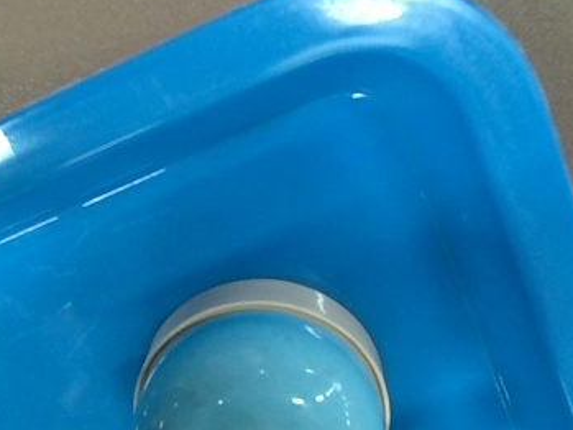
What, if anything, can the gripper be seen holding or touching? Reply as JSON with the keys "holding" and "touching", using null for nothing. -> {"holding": null, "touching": null}
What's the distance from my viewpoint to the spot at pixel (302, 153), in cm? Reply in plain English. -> The camera is separated from the spot at pixel (302, 153) by 15.1 cm.
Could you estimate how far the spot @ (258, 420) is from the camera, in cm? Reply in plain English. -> In camera coordinates, the spot @ (258, 420) has a depth of 13.0 cm.
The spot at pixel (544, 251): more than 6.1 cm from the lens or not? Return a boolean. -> true
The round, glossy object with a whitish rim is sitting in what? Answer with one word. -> Tray
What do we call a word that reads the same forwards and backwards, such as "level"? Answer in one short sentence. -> It is called a palindrome.
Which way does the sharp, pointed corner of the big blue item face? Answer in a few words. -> That corner is rounded, not pointed.
